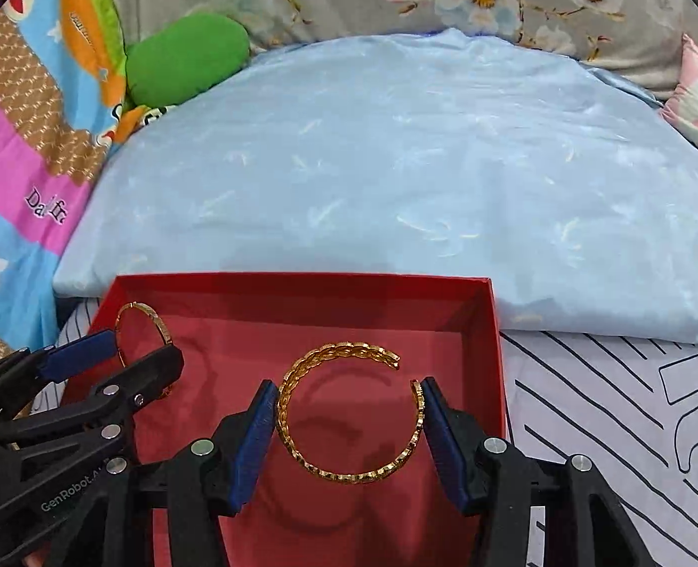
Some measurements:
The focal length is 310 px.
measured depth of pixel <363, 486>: 123 mm
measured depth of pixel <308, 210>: 205 mm
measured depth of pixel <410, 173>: 214 mm
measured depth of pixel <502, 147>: 228 mm
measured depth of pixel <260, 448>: 81 mm
